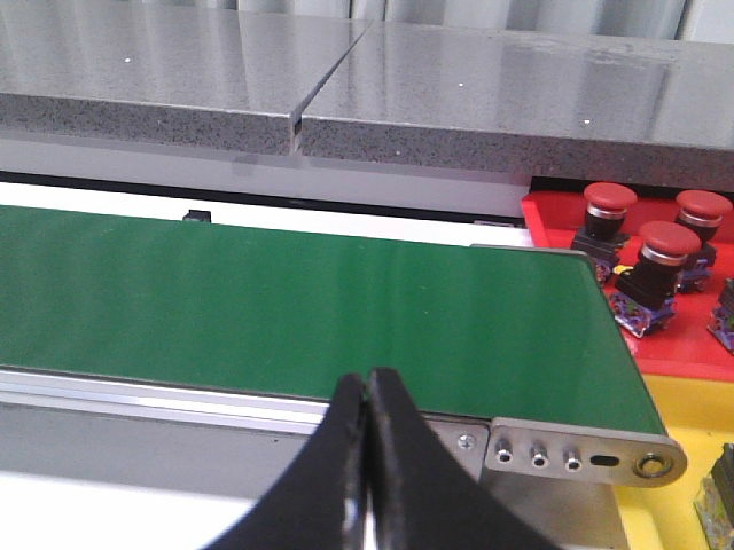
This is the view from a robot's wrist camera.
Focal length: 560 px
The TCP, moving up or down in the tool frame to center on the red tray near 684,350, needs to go 4.9 inches down.
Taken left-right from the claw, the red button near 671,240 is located 7.7 inches to the right.
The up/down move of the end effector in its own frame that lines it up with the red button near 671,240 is 1.8 inches down.
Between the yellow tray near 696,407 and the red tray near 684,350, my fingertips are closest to the yellow tray.
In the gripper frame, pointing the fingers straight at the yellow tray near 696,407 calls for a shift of 7.5 inches to the right and 4.9 inches down.
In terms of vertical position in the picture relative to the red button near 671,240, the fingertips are further down.
